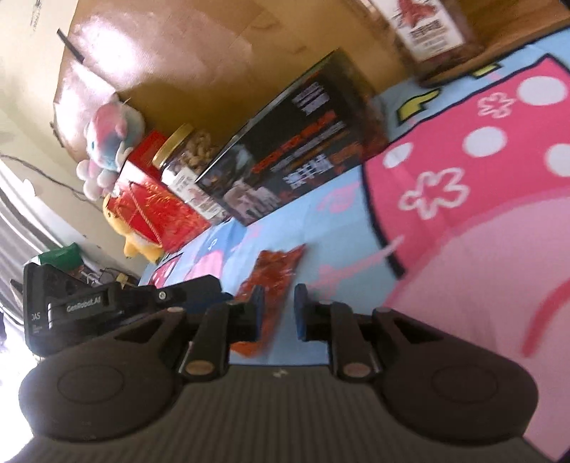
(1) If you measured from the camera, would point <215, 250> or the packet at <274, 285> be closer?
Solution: packet at <274, 285>
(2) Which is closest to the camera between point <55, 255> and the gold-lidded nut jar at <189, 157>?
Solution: gold-lidded nut jar at <189, 157>
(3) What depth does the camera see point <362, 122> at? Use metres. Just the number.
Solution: 0.187
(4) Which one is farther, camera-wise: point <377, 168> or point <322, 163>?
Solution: point <322, 163>
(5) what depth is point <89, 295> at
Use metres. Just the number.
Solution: 0.136
